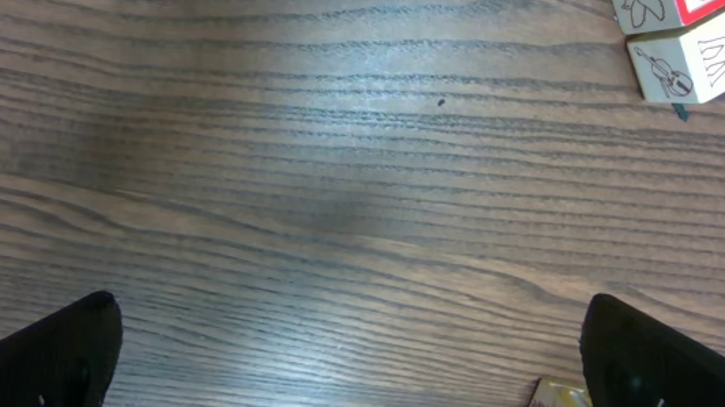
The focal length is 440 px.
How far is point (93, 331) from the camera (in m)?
0.08
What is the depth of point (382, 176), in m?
0.20
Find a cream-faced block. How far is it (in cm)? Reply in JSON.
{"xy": [692, 60], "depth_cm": 17.6}
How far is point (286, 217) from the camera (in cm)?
19.1
